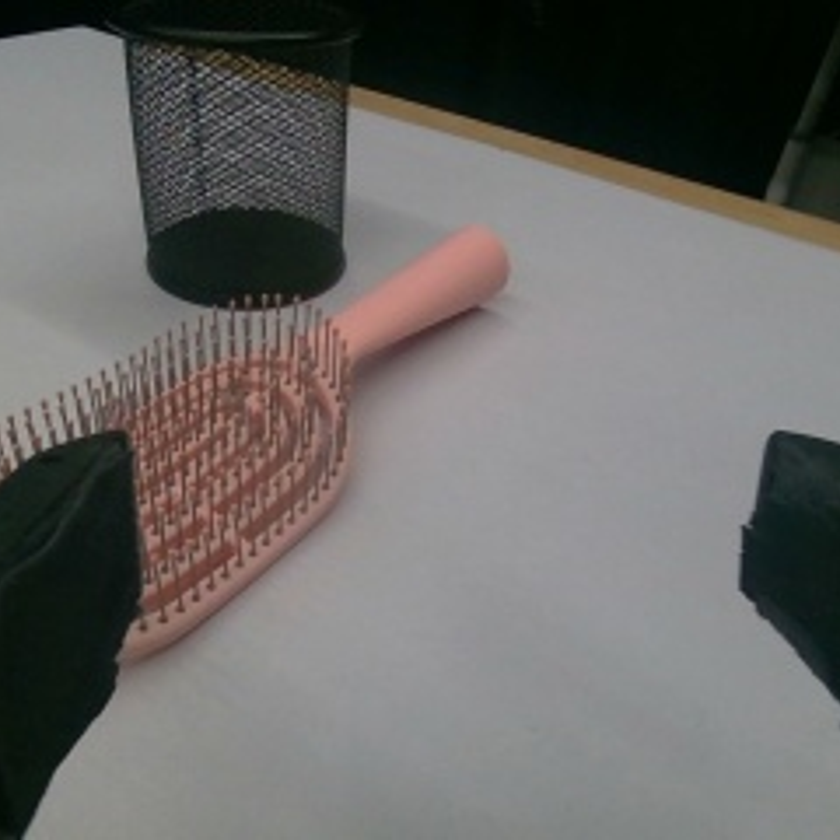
### Which way does the pink hairbrush travel if it's shoved inward, toward the photo's middle, left or right?
right

### Seen from the camera, does reaching the pink hairbrush from its left put the hand between the handle and the pink hairbrush?
no

